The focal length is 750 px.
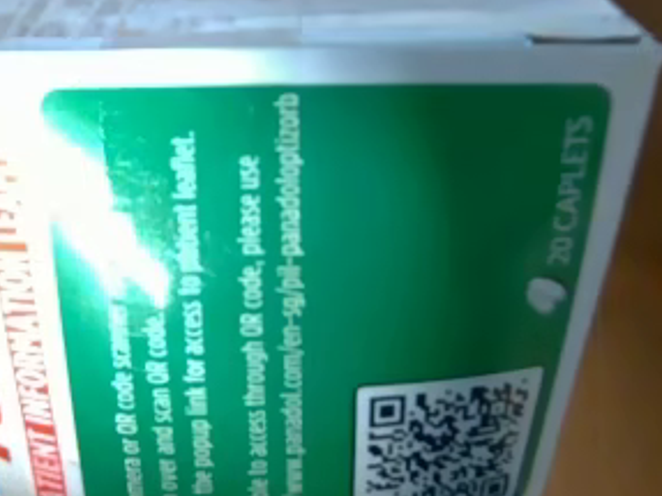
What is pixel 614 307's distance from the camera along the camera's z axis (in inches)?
11.44

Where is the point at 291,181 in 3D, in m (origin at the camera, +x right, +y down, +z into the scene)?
(-0.003, -0.004, 0.047)

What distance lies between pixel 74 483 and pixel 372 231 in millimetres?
30

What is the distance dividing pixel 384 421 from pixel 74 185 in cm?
2.7

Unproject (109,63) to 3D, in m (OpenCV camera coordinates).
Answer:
(-0.013, -0.011, 0.044)

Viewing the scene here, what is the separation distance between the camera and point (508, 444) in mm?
57

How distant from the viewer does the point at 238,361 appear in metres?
0.052

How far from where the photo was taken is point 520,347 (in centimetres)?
5.3

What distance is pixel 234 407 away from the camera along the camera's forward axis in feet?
0.174

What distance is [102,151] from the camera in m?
0.046

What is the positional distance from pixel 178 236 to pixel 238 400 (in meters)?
0.013

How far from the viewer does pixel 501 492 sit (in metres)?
0.059

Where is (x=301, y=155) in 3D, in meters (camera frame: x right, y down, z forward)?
(-0.002, -0.006, 0.046)

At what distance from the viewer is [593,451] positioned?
28.7 cm

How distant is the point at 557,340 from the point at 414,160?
1.7 cm

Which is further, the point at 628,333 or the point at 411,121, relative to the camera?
the point at 628,333

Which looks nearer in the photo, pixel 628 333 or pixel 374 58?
pixel 374 58

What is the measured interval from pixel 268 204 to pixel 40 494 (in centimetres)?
3.1

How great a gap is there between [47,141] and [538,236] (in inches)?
1.26

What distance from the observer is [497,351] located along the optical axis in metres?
0.053

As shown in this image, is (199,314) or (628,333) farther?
(628,333)
